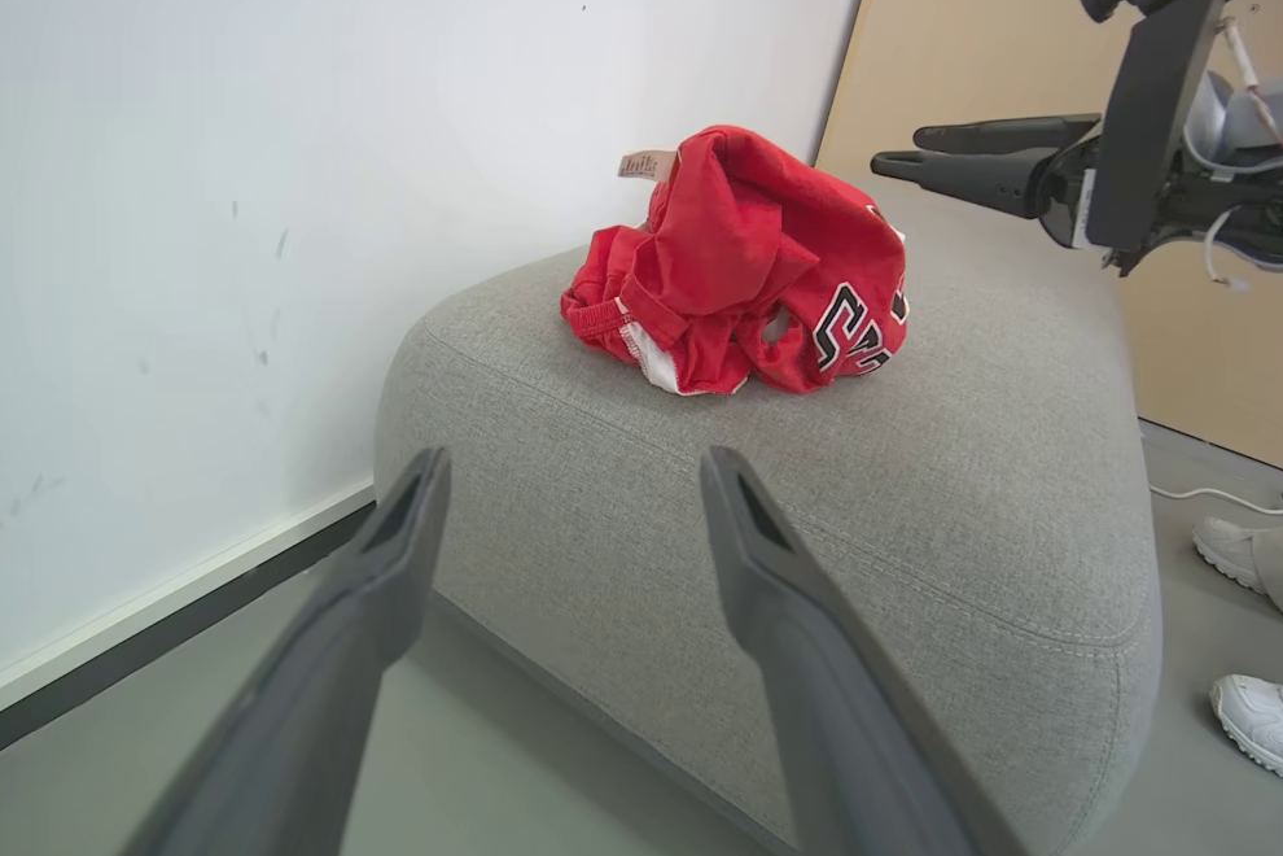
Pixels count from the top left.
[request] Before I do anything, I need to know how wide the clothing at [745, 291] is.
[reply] 17.6 centimeters
